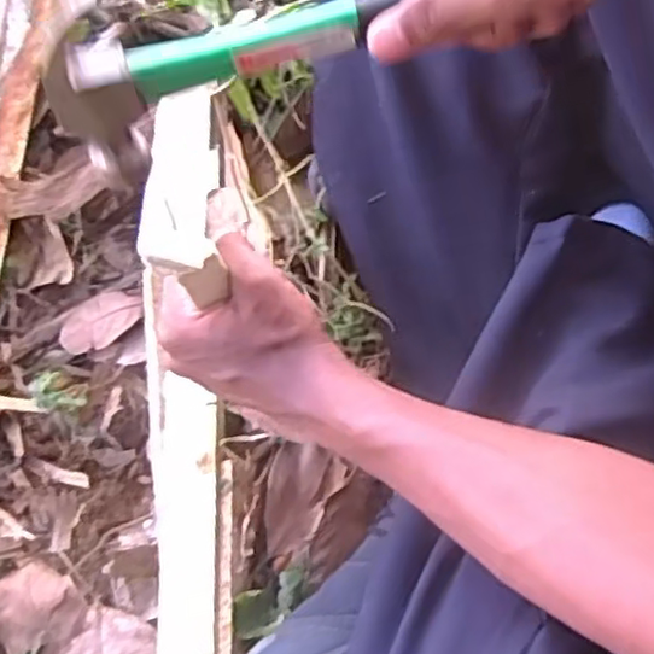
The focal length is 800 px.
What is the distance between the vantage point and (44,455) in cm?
60.4

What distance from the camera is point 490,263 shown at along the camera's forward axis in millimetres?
478

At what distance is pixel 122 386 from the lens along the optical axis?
1.984 ft

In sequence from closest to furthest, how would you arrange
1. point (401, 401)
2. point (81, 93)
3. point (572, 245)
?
point (81, 93) → point (401, 401) → point (572, 245)

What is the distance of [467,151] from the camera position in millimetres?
460

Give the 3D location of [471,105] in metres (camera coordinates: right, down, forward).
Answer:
(0.083, -0.127, 0.439)

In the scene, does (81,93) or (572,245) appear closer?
(81,93)

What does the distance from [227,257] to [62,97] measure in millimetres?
133

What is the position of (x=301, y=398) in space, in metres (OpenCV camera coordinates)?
(-0.011, 0.036, 0.427)

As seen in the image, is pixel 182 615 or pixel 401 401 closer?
pixel 401 401

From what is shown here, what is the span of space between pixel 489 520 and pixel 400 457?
2.27 inches

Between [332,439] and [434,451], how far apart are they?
79mm

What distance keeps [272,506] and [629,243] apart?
0.937ft

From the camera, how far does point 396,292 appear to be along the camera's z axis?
1.636 ft

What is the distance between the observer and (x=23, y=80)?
656mm

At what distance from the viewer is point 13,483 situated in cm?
59.8

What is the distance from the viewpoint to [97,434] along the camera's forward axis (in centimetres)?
60.4

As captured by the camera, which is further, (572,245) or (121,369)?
(121,369)

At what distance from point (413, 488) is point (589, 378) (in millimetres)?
123

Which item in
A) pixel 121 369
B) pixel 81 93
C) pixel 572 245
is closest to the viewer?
pixel 81 93

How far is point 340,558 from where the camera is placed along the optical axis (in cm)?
52.3

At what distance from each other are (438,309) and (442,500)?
152 mm

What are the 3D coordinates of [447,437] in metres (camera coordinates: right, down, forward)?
(0.057, 0.051, 0.370)
